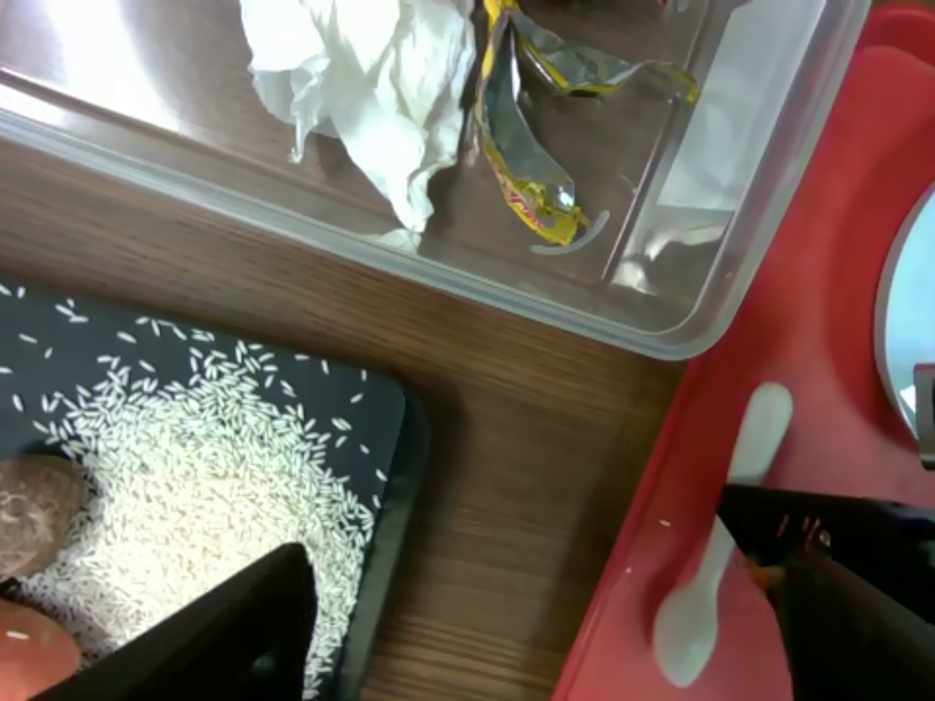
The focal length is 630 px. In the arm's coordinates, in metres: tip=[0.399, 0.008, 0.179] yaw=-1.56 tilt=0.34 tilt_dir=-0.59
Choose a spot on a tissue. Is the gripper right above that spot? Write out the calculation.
Tissue: pixel (367, 98)
Where the gripper would land: (466, 353)
Error right in the picture ≈ -0.036 m
Error up in the picture ≈ 0.100 m
Picture right, in the arm's axes = (cos(yaw), sin(yaw)) = (cos(-1.56), sin(-1.56)) = (0.011, -1.000)
Picture up, in the arm's axes = (-sin(yaw), cos(yaw)) = (1.000, 0.011)
Move = error right · picture right + error up · picture up = -0.036 · (0.011, -1.000) + 0.100 · (1.000, 0.011) = (0.100, 0.037) m
Goal = tip + move = (0.399, 0.008) + (0.100, 0.037) = (0.499, 0.045) m
Distance to move = √(0.100² + 0.037²) = 0.107 m
Lined up (within 0.02 m)? 0.107 ≥ 0.02, so no
